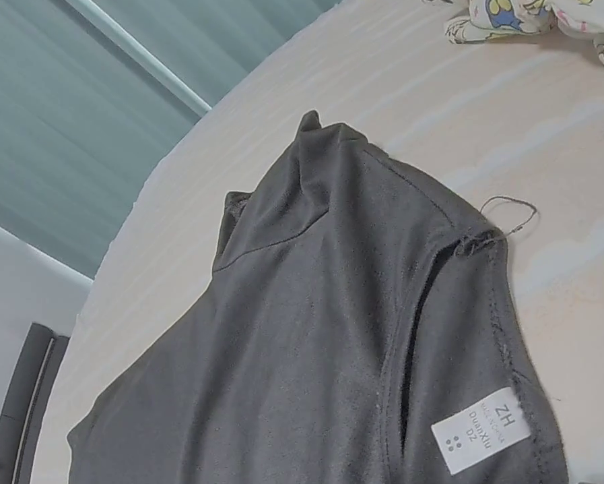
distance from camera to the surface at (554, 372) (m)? 0.090
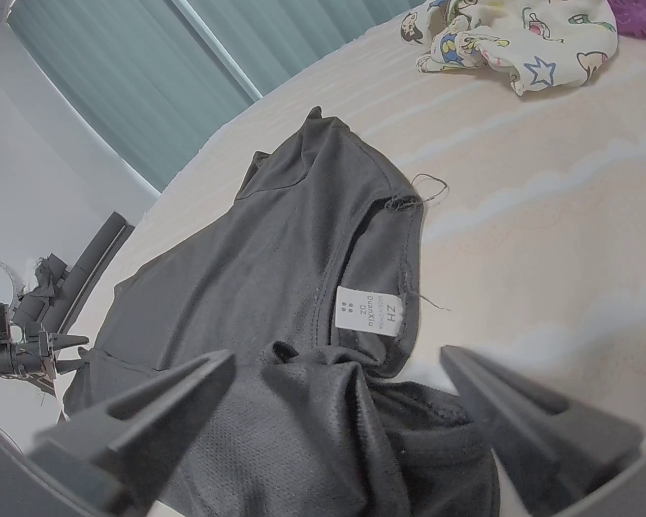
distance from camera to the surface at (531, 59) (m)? 0.112
